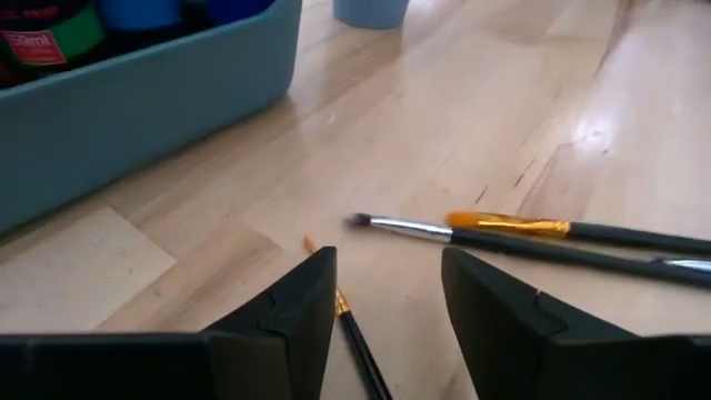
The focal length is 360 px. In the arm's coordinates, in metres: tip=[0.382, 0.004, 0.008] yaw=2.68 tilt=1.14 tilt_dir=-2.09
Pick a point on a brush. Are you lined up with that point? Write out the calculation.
Brush: pixel (684, 271)
Spot straight below the gripper: (383, 291)
Error right in the picture: about 0.112 m
Error up in the picture: about 0.012 m
Picture right, in the arm's axes = (cos(yaw), sin(yaw)) = (cos(2.68), sin(2.68)) = (-0.895, 0.445)
Picture up, in the arm's axes = (-sin(yaw), cos(yaw)) = (-0.445, -0.895)
Move = error right * picture right + error up * picture up = 0.112 * (-0.895, 0.445) + 0.012 * (-0.445, -0.895) = (-0.106, 0.039) m
Goal = tip + move = (0.382, 0.004) + (-0.106, 0.039) = (0.276, 0.043) m
Length of the move = sqrt((-0.106)^2 + 0.039^2) = 0.113 m
Lined up (within 0.02 m)? 0.113 >= 0.02, so no
